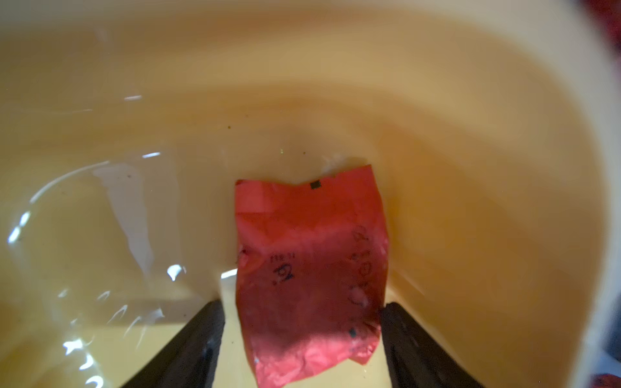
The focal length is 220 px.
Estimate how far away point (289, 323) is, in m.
0.082
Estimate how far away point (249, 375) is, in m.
0.109
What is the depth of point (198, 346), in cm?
7.2
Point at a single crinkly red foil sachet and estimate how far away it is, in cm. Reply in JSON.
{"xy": [309, 255], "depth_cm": 7.7}
